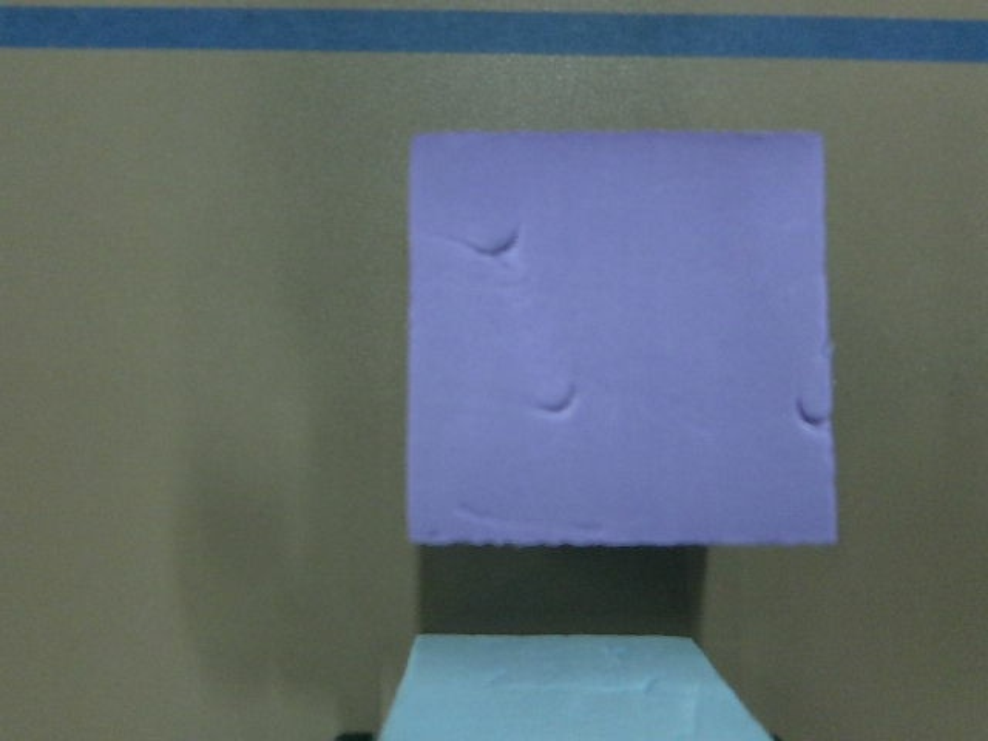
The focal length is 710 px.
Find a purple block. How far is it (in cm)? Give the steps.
Position in the image: (619, 366)
Edge pixels: (411, 338), (828, 338)
Apparent size = 828 - 411 = 417 px
Actual size ≈ 6.0 cm
Depth = focal length × actual size / apparent size = 710 × 6.0 / 417 = 10.2 cm
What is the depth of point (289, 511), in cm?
16.2
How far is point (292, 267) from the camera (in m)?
0.165
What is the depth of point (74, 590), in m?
0.162
